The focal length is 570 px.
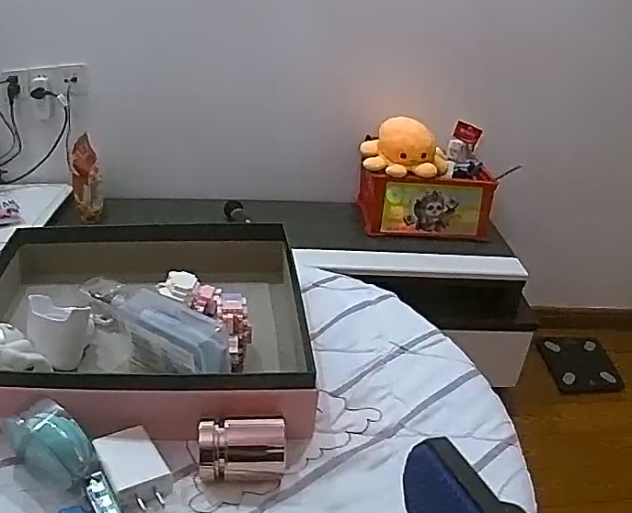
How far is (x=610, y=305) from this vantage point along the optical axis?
1796 mm

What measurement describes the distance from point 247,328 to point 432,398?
0.516 feet

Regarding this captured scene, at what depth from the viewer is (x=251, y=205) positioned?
1498 mm

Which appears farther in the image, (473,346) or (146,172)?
(146,172)

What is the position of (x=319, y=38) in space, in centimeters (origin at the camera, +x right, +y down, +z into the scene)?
(3.1, -54.6, 136.3)

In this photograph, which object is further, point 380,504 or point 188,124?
point 188,124

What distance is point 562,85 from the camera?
1459mm

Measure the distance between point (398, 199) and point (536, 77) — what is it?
566 millimetres

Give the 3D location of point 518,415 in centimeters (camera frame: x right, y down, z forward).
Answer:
(56.8, 40.9, 143.4)

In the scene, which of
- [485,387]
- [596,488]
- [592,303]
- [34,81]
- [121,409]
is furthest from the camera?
[592,303]

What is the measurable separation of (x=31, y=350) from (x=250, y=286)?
0.769 ft

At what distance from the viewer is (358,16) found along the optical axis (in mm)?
1344

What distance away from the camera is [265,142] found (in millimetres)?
1476

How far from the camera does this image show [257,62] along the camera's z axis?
137.9 centimetres

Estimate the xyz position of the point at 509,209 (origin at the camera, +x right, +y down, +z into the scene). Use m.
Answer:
(0.580, -0.140, 1.614)

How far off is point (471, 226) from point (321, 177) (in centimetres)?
42.3

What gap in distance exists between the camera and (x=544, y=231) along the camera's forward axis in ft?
5.431

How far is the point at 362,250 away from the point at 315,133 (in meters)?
0.361

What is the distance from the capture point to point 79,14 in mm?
1267

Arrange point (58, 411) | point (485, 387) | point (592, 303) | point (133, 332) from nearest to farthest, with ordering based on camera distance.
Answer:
point (58, 411), point (133, 332), point (485, 387), point (592, 303)

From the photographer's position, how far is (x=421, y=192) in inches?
52.96

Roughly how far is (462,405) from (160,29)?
4.010ft

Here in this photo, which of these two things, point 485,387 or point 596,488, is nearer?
point 485,387
